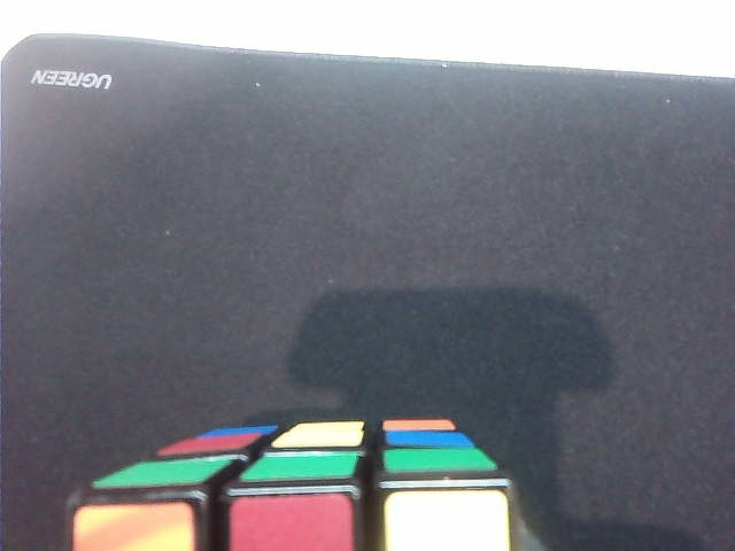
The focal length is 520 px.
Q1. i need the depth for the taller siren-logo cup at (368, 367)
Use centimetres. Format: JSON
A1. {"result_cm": null}

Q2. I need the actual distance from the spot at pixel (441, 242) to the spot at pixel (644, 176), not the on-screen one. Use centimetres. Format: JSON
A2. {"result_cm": 6.0}

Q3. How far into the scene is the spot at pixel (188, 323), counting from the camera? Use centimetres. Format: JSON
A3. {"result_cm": 15.8}

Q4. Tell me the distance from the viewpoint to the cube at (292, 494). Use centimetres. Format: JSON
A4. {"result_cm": 6.8}

